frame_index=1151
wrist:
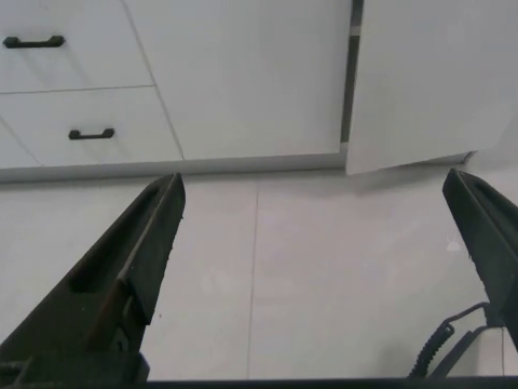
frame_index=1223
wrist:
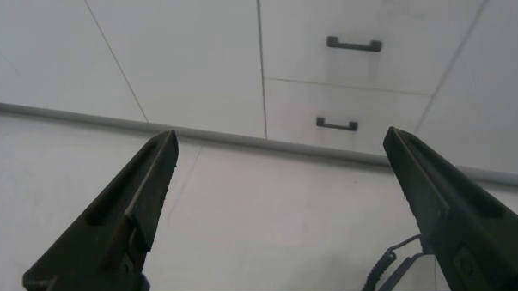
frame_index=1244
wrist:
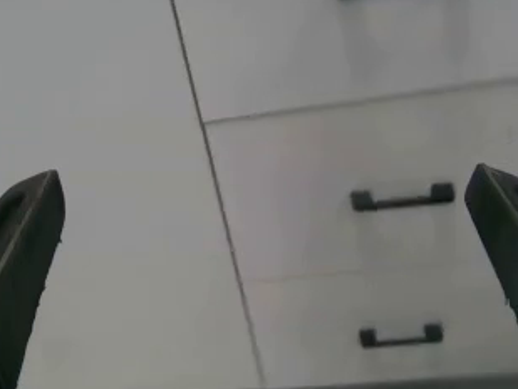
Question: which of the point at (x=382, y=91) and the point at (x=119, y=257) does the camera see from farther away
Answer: the point at (x=119, y=257)

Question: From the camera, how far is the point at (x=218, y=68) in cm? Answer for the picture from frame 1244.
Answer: around 51.3 cm

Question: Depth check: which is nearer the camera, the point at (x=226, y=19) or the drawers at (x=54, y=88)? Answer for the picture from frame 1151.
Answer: the point at (x=226, y=19)

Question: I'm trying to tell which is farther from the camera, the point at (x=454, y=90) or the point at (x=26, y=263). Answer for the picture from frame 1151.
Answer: the point at (x=26, y=263)

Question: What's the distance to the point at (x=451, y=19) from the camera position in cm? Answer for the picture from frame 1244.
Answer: around 49.6 cm

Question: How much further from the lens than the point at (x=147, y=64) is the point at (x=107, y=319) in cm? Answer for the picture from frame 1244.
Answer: around 19.4 cm

